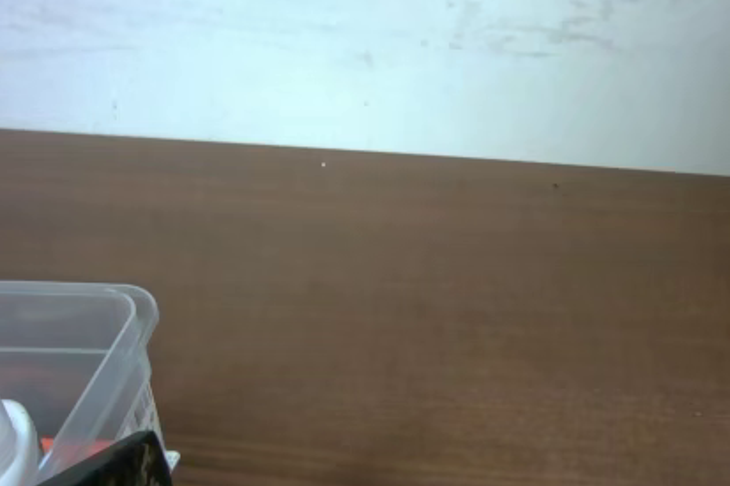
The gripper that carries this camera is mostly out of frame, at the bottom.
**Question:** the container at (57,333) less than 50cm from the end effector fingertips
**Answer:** yes

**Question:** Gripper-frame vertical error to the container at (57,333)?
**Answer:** down by 6.3cm

